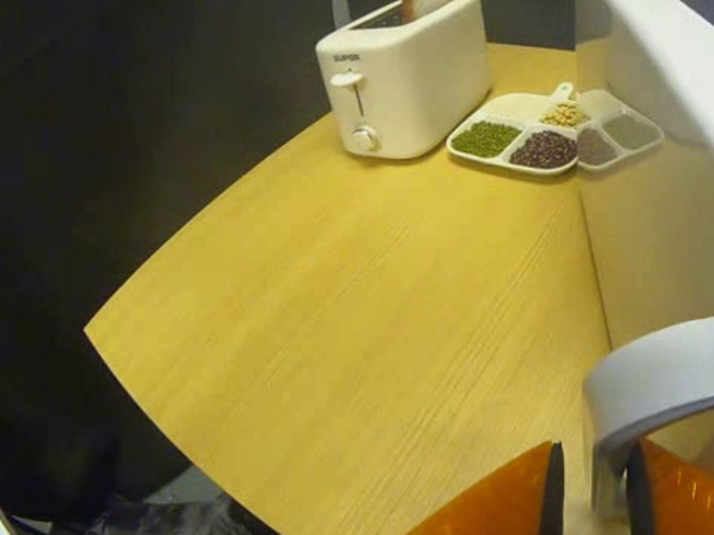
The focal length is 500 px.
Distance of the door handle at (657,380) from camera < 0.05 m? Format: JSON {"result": false}
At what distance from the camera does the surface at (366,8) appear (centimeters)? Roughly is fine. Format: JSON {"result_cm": 93}
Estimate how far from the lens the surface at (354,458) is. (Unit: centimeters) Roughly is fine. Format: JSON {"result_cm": 31}
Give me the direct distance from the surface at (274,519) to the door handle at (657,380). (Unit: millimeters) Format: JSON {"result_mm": 296}
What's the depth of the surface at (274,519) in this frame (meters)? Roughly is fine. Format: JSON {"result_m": 0.30}
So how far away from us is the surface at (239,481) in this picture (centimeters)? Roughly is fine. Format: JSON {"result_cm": 33}
